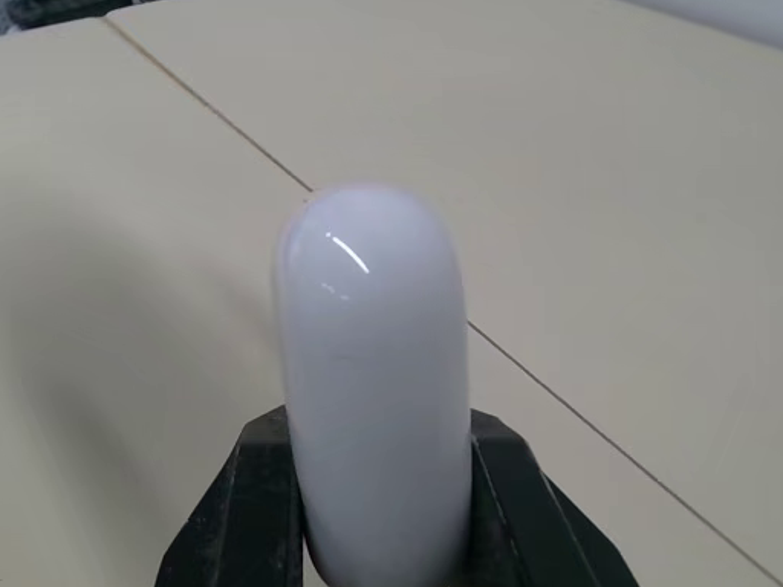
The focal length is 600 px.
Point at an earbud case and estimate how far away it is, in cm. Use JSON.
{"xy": [372, 346], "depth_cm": 6.3}
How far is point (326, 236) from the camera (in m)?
0.066
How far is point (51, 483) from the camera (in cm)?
20.3
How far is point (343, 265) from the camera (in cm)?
6.4
